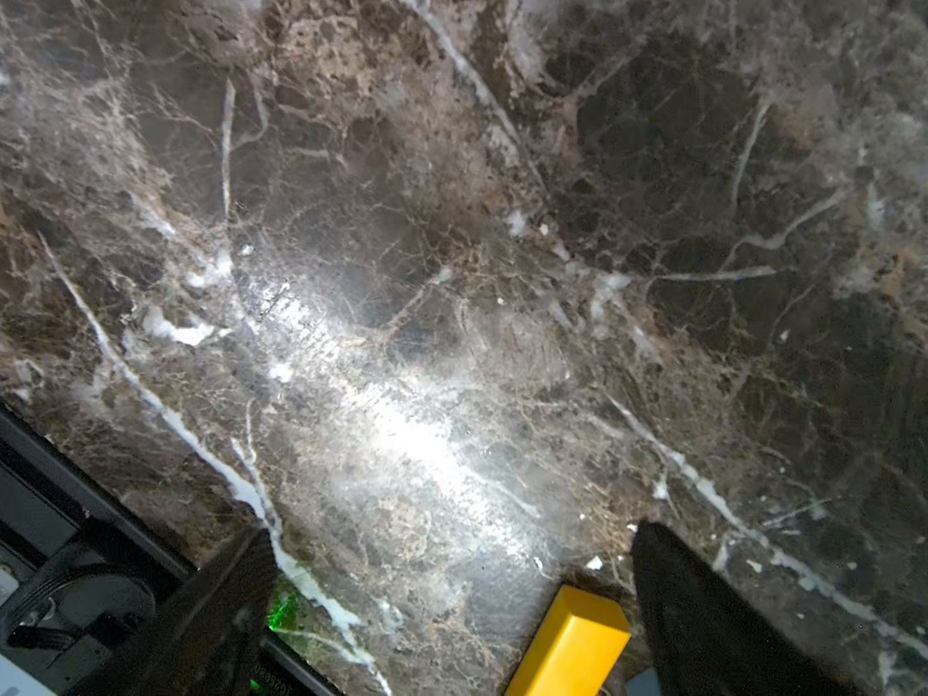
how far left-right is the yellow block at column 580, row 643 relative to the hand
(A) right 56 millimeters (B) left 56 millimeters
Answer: (A)
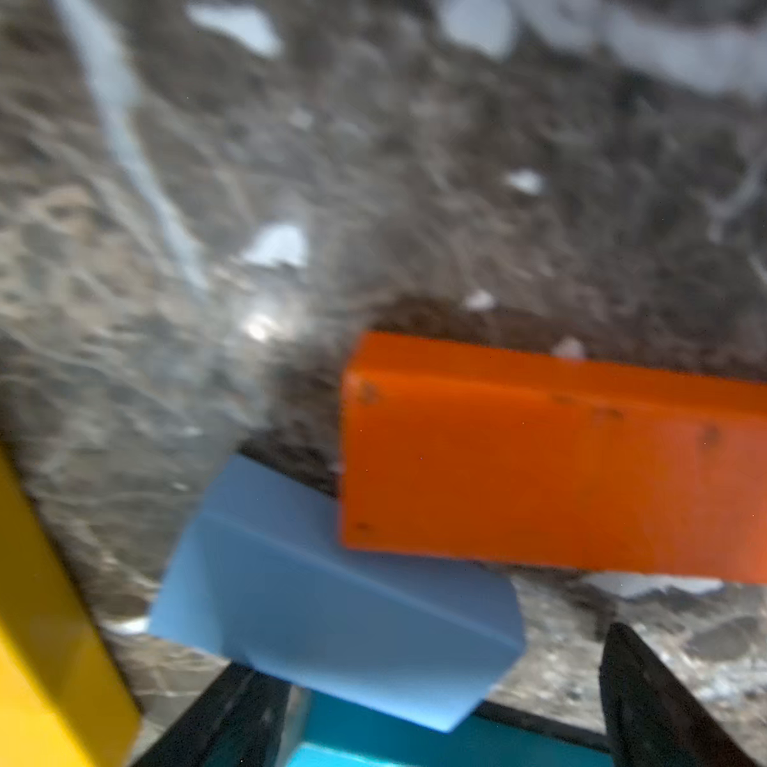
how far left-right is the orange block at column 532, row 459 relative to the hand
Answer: right 11 millimeters
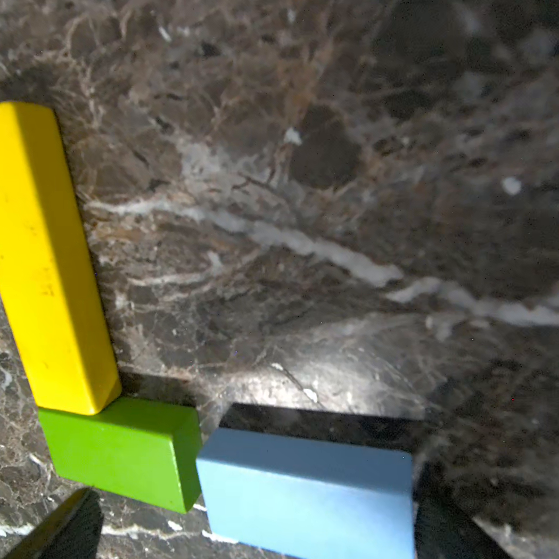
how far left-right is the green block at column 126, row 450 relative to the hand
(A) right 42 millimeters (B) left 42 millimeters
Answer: (B)
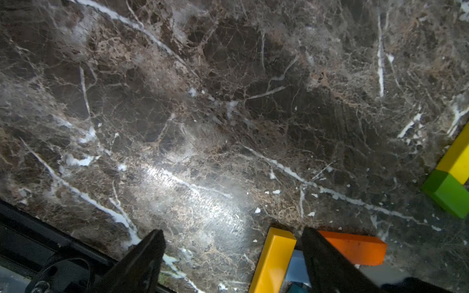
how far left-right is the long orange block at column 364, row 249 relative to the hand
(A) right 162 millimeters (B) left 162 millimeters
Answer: (A)
